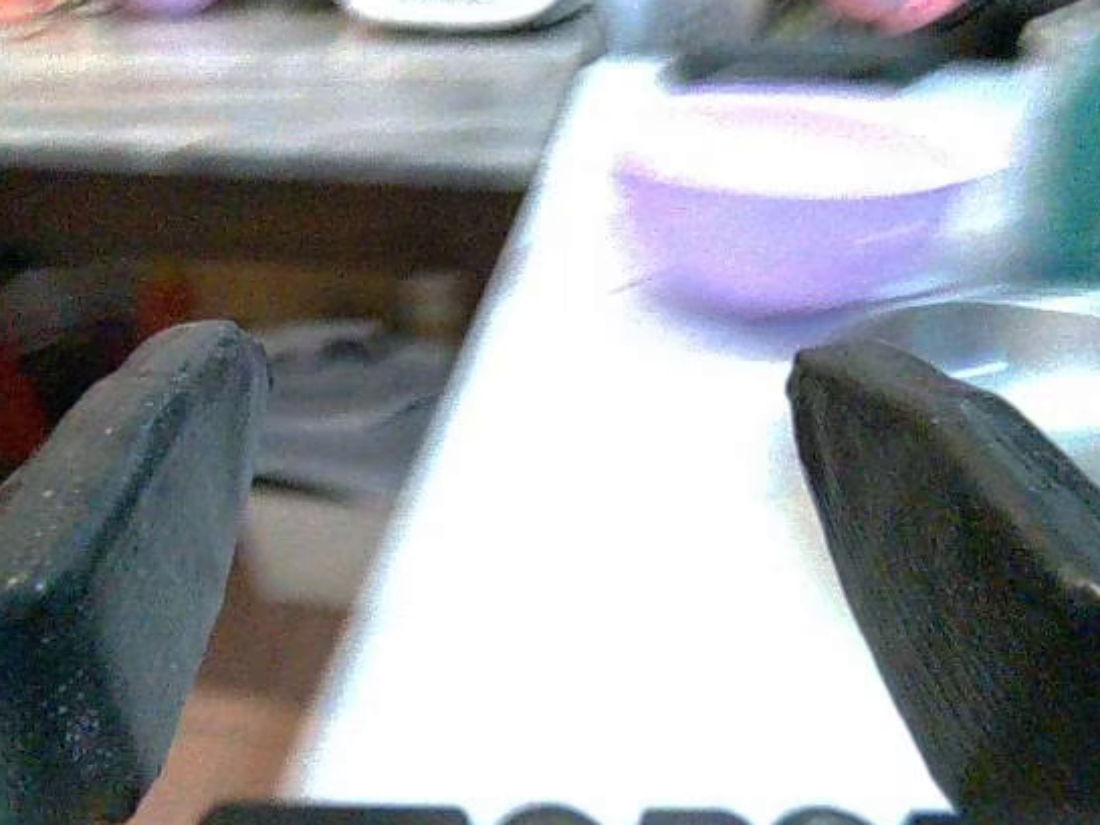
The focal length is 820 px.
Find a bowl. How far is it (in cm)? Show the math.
Position in the image: (802, 224)
Edge pixels: (626, 203), (951, 203)
Apparent span = 951 - 626 = 325 px
Physical span ≈ 10.0 cm
Depth = focal length * physical span / apparent span = 820 * 10.0 / 325 = 25.2 cm
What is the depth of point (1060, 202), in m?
0.283
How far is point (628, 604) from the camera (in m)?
0.189
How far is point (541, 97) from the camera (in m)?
0.623
